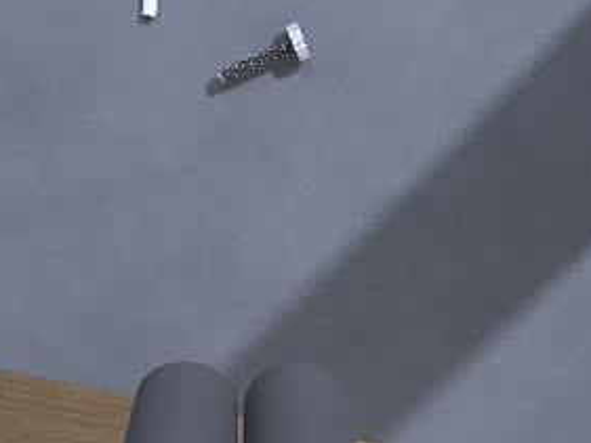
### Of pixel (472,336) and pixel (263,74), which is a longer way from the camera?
Pixel (472,336)

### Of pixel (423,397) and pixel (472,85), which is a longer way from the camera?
Pixel (423,397)

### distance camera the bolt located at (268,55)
Around 13.2 inches

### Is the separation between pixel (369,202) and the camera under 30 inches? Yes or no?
Yes

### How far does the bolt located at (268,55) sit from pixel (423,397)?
Around 9.2 inches

